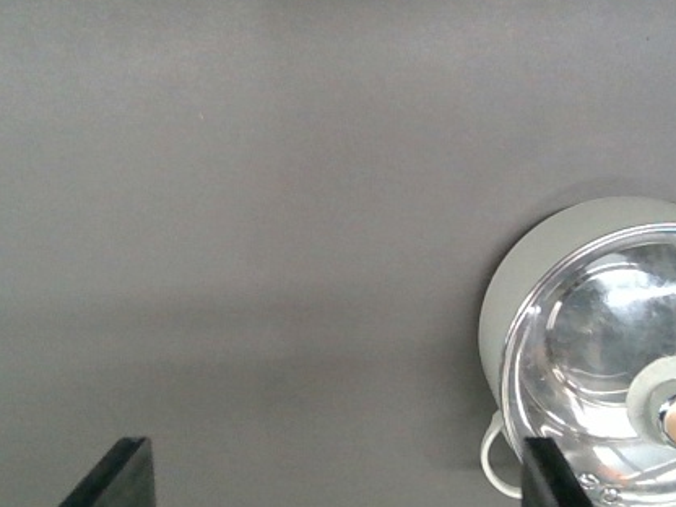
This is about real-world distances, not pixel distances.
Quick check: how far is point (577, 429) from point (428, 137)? The vector from point (577, 429) to point (428, 137) has a length of 29.5 cm.
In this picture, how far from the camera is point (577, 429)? Point (577, 429) is at a depth of 55.4 cm.
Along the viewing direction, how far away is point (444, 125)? In this image, the depth of point (444, 125) is roughly 56.6 cm.
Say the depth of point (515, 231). Point (515, 231) has a depth from the camera of 58.2 cm.
